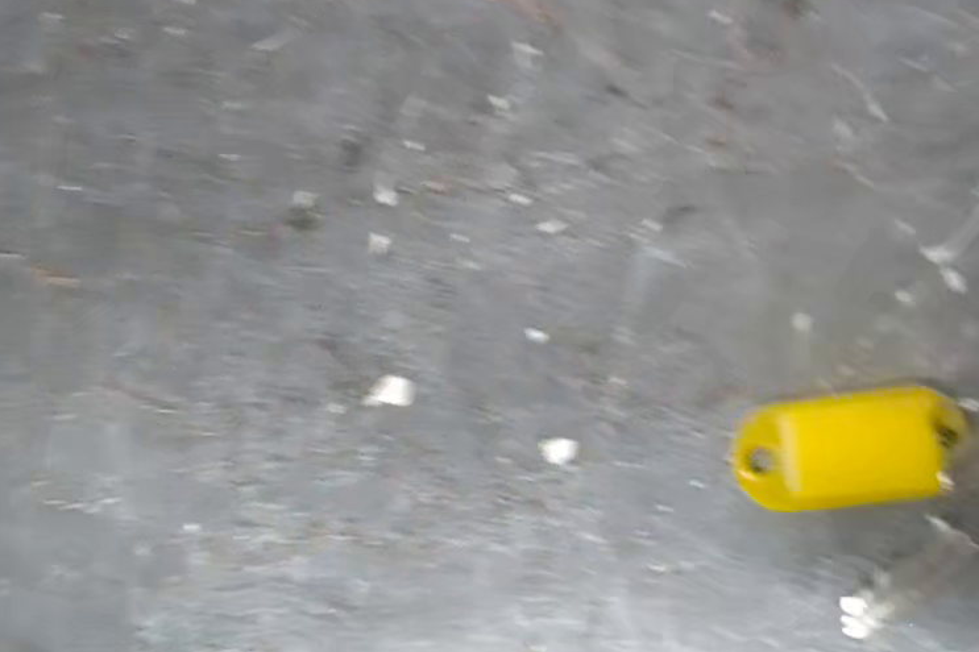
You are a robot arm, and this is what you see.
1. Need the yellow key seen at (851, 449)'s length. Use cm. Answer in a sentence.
That's around 4.9 centimeters.
